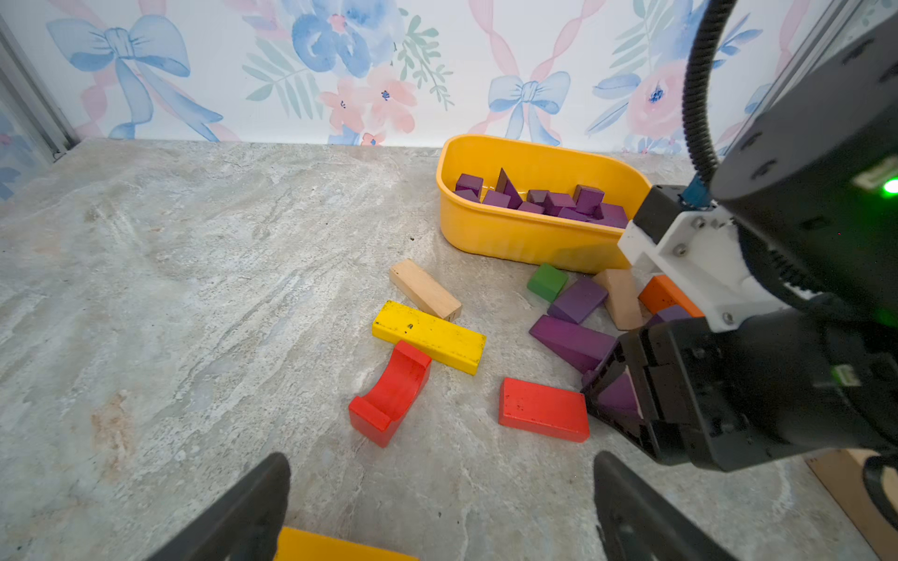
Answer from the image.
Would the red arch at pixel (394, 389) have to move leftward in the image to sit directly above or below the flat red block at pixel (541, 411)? No
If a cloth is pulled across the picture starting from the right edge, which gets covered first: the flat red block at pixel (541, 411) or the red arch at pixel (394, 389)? The flat red block
